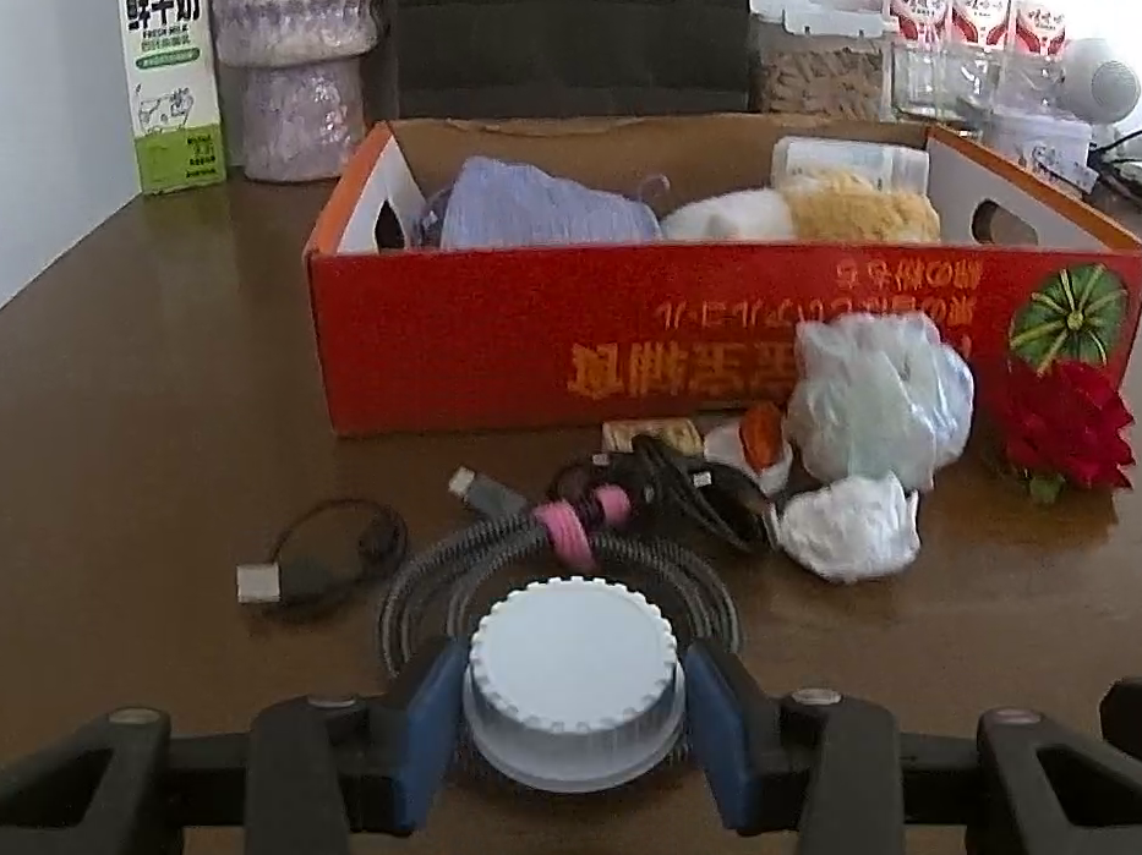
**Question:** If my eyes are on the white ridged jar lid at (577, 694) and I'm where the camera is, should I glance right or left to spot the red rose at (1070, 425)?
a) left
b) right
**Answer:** b) right

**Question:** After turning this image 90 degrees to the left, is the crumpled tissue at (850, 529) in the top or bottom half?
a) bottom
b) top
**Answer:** b) top

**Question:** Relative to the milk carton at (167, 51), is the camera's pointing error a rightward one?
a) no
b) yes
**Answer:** b) yes

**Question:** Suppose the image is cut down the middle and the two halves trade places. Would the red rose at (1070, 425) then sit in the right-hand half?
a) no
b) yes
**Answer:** a) no

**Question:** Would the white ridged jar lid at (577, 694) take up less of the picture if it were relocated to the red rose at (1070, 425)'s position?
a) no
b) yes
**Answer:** b) yes

